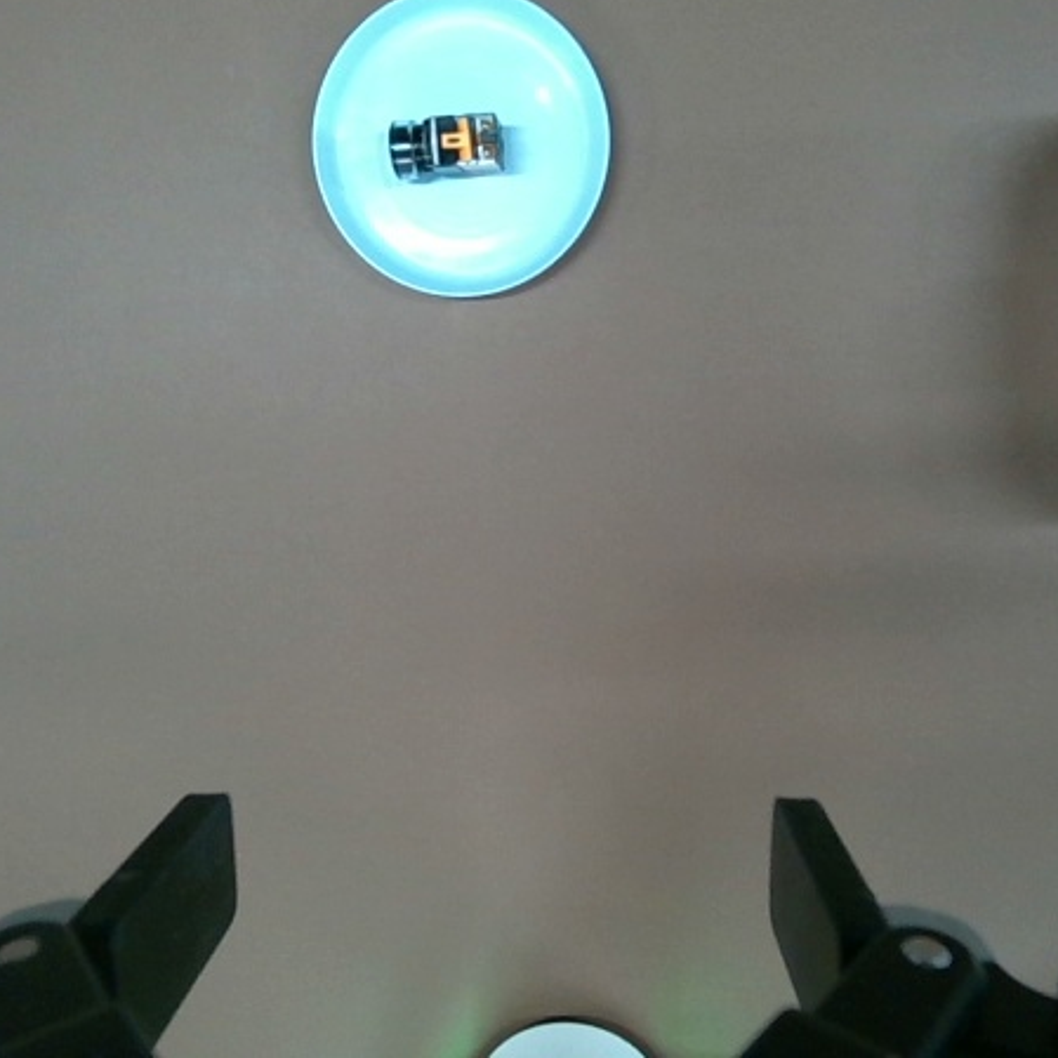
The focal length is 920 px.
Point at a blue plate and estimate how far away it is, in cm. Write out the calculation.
Position in the image: (446, 50)
Endpoints: (314, 140), (609, 140)
Span in pixels = 609 - 314 = 295 px
Real span ≈ 18.4 cm
Depth = focal length × real span / span in pixels = 920 × 18.4 / 295 = 57.4 cm
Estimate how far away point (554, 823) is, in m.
0.658
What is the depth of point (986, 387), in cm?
58.7
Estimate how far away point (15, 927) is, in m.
0.106
